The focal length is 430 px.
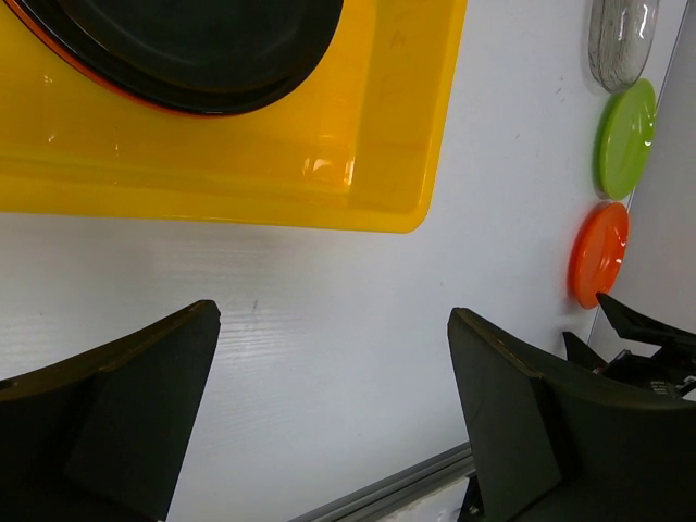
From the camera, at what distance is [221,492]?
286mm

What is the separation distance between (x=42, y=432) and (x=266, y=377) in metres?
0.23

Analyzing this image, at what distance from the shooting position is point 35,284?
0.19 m

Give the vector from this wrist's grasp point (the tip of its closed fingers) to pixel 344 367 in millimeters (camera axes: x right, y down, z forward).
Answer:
(3, 62, 181)

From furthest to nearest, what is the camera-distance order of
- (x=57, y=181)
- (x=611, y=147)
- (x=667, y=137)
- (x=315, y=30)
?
(x=667, y=137), (x=611, y=147), (x=315, y=30), (x=57, y=181)

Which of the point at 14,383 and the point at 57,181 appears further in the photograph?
the point at 57,181

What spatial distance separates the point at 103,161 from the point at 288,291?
0.13m

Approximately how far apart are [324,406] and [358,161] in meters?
0.18

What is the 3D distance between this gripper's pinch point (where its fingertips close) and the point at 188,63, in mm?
113

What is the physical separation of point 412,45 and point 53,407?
25.1 cm

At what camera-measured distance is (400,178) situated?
259 mm

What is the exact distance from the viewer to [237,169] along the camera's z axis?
23.5 centimetres

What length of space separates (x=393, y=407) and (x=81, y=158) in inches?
12.14

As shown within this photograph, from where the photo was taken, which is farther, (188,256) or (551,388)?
(188,256)

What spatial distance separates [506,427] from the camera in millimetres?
95

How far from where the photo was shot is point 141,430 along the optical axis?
98 millimetres

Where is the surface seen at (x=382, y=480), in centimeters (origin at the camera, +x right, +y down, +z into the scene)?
(3.3, 20.5, 40.5)

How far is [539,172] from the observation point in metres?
0.45

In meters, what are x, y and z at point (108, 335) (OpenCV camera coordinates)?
(-0.121, 0.036, 0.214)

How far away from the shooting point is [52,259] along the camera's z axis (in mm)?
191

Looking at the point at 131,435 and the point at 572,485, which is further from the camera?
the point at 131,435

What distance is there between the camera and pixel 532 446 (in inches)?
3.19

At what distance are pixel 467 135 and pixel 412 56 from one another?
124mm

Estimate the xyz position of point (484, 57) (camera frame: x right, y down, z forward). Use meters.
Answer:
(0.111, -0.169, 0.345)

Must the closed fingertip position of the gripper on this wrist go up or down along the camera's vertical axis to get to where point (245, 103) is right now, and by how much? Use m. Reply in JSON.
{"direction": "up", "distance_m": 0.087}

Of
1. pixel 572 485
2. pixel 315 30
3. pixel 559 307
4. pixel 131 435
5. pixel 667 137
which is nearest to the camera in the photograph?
pixel 572 485

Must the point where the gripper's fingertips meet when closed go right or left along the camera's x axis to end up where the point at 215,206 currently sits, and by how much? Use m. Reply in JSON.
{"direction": "left", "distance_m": 0.047}
